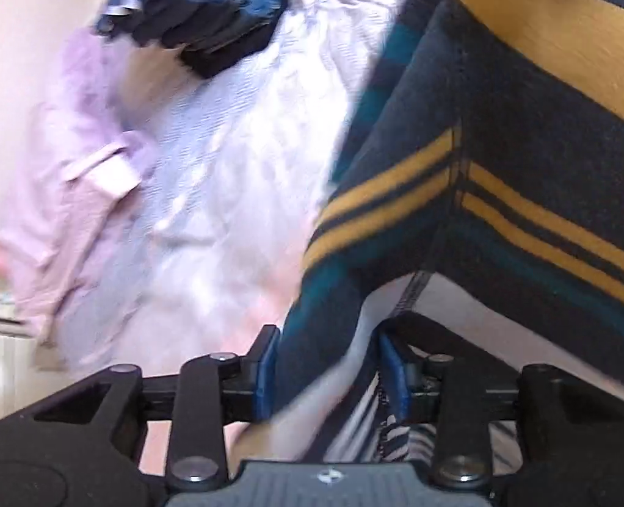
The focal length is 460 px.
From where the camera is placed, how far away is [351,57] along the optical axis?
39.2cm

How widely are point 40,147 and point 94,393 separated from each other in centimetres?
92.0

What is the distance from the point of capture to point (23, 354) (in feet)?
5.416

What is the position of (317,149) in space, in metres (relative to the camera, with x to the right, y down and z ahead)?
(0.005, -0.096, 0.413)

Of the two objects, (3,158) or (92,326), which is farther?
(3,158)

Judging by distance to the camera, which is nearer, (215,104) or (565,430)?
(565,430)

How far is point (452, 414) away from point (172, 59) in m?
0.828

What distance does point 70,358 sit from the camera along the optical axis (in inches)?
41.10

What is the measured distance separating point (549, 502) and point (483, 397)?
3.4 cm

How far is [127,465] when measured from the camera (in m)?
0.061

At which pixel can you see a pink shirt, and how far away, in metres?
(74, 180), 0.765 metres

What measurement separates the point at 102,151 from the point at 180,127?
16.7 centimetres

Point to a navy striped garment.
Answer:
(582, 131)

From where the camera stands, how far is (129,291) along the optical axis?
0.802 meters

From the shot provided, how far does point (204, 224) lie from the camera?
602 mm

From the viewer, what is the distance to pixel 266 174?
18.98 inches

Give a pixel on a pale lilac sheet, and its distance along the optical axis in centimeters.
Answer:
(239, 155), 53.5 centimeters

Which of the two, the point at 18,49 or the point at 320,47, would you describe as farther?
the point at 18,49

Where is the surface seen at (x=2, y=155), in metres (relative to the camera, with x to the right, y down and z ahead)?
(-1.073, -0.324, 1.276)

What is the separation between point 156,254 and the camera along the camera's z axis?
721 millimetres
